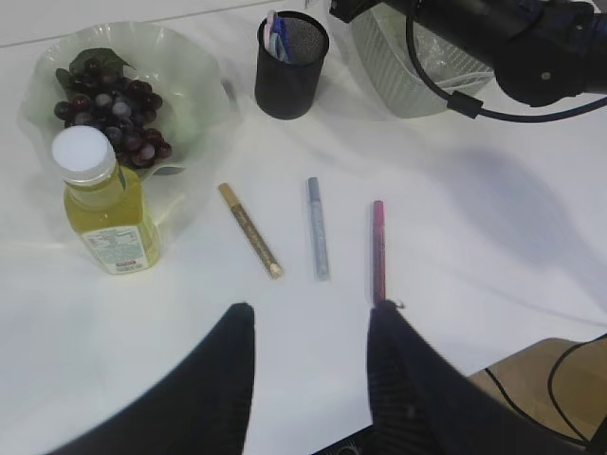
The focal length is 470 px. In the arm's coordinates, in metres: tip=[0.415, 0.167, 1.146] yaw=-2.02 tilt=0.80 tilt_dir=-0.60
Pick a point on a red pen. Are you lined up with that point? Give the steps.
Red pen: pixel (378, 249)
Spot straight below the gripper: (243, 398)
Offset right in the image ≈ 0.145 m
Offset up in the image ≈ 0.163 m
Image right, in the arm's axes = (cos(yaw), sin(yaw)) = (cos(-2.02), sin(-2.02)) = (-0.434, -0.901)
Image up, in the arm's axes = (-sin(yaw), cos(yaw)) = (0.901, -0.434)
Move = offset right · image right + offset up · image up = 0.145 · (-0.434, -0.901) + 0.163 · (0.901, -0.434) = (0.084, -0.201) m
Goal = tip + move = (0.415, 0.167) + (0.084, -0.201) = (0.499, -0.034) m
Distance to move = √(0.084² + (-0.201)²) = 0.218 m
Lined up (within 0.02 m)? 0.218 ≥ 0.02, so no
